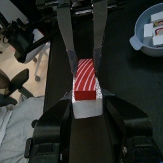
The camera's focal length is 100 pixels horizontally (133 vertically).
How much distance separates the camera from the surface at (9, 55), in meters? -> 3.015 meters
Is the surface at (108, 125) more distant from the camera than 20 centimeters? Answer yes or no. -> no
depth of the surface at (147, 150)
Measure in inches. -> 2.6 inches
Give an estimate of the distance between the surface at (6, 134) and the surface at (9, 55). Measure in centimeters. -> 306.8 centimeters
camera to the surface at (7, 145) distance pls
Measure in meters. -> 0.587 meters
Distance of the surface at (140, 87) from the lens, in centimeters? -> 27.6 centimeters
